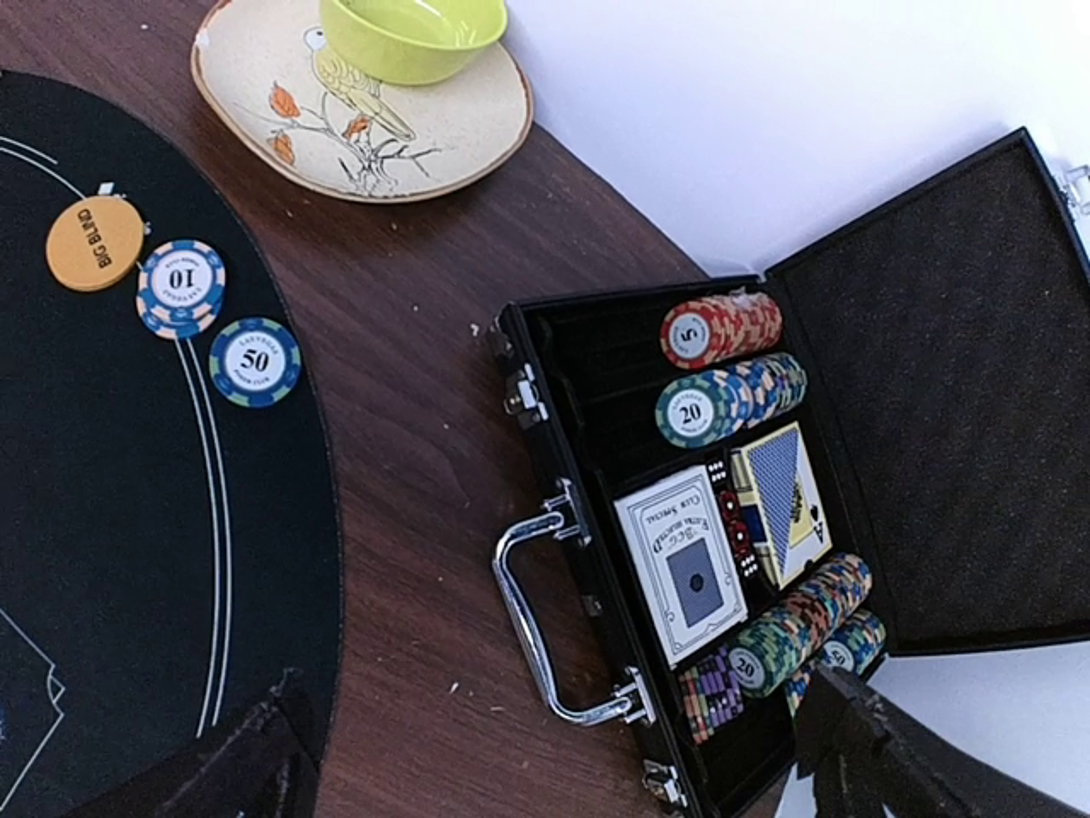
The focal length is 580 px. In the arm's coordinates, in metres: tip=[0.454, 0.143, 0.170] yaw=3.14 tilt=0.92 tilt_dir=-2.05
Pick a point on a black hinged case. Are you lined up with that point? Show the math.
Black hinged case: pixel (937, 316)
Going straight down, the gripper lands at: (372, 655)
Error right in the image ≈ 0.277 m
Error up in the image ≈ 0.170 m
Image right, in the arm's axes = (cos(yaw), sin(yaw)) = (cos(3.14), sin(3.14)) = (-1.000, 0.002)
Image up, in the arm's axes = (-sin(yaw), cos(yaw)) = (-0.002, -1.000)
Move = error right × image right + error up × image up = 0.277 × (-1.000, 0.002) + 0.170 × (-0.002, -1.000) = (-0.277, -0.169) m
Goal = tip + move = (0.454, 0.143) + (-0.277, -0.169) = (0.177, -0.026) m
Length of the move = √((-0.277)² + (-0.169)²) = 0.324 m
Lined up (within 0.02 m)? 0.324 ≥ 0.02, so no
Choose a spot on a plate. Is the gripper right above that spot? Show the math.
Plate: pixel (358, 137)
Going straight down, the gripper lands at: (372, 655)
Error right in the image ≈ -0.039 m
Error up in the image ≈ 0.252 m
Image right, in the arm's axes = (cos(yaw), sin(yaw)) = (cos(3.14), sin(3.14)) = (-1.000, 0.002)
Image up, in the arm's axes = (-sin(yaw), cos(yaw)) = (-0.002, -1.000)
Move = error right × image right + error up × image up = -0.039 × (-1.000, 0.002) + 0.252 × (-0.002, -1.000) = (0.038, -0.252) m
Goal = tip + move = (0.454, 0.143) + (0.038, -0.252) = (0.492, -0.109) m
Length of the move = √(0.038² + (-0.252)²) = 0.255 m
Lined up (within 0.02 m)? 0.255 ≥ 0.02, so no
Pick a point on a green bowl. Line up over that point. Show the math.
Green bowl: pixel (399, 41)
Going straight down, the gripper lands at: (372, 655)
Error right in the image ≈ -0.037 m, after correcting for the viewing angle (in raw pixels, the point is right of the landing spot)
Error up in the image ≈ 0.275 m
Image right, in the arm's axes = (cos(yaw), sin(yaw)) = (cos(3.14), sin(3.14)) = (-1.000, 0.002)
Image up, in the arm's axes = (-sin(yaw), cos(yaw)) = (-0.002, -1.000)
Move = error right × image right + error up × image up = -0.037 × (-1.000, 0.002) + 0.275 × (-0.002, -1.000) = (0.036, -0.275) m
Goal = tip + move = (0.454, 0.143) + (0.036, -0.275) = (0.490, -0.132) m
Length of the move = √(0.036² + (-0.275)²) = 0.277 m
Lined up before moving (within 0.02 m)? 0.277 ≥ 0.02, so no
